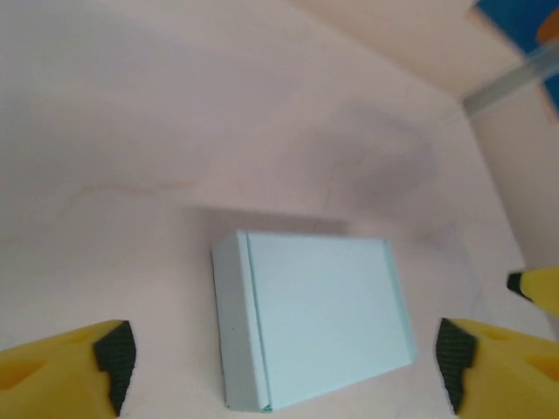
I'd like to know the width of the box. In cm, please. My estimate is 10.1 cm.
Checking: how far is the box from my camera right now (cm)? It's 22.3 cm away.
